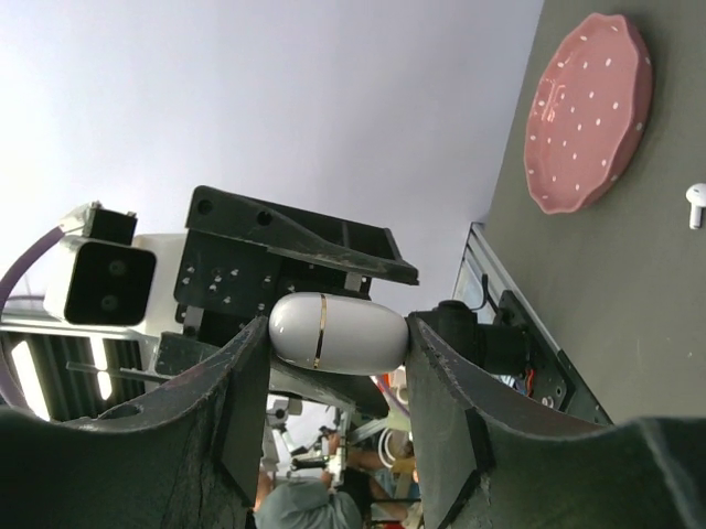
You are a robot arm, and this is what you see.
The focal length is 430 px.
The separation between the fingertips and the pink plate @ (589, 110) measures 41.8 cm.
